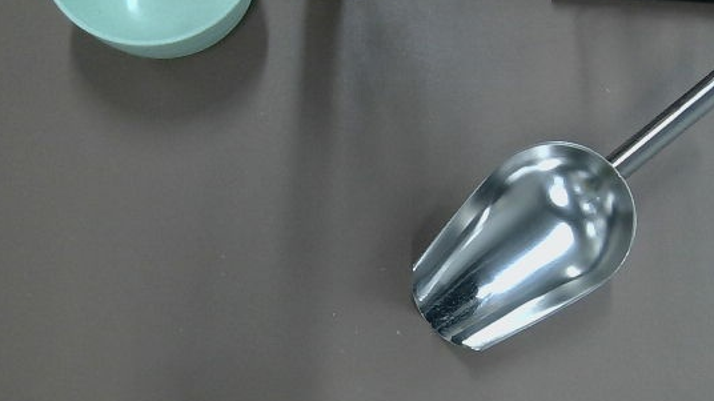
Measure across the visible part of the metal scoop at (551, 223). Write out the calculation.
Physical size ≈ 20.7 cm
Opposite edges: (440, 335), (674, 101)
Size in pixels = √((674 − 440)² + (335 − 101)²) = 331 px
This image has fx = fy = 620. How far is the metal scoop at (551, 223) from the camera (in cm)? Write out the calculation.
Distance from the camera = focal length × physical size / size in pixels = 620 × 20.7 / 331 = 38.8 cm
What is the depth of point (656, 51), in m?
0.44
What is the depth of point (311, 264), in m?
0.41
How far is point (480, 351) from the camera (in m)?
0.40
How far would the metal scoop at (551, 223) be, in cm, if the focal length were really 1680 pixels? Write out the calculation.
Distance from the camera = focal length × physical size / size in pixels = 1680 × 20.7 / 331 = 105.1 cm
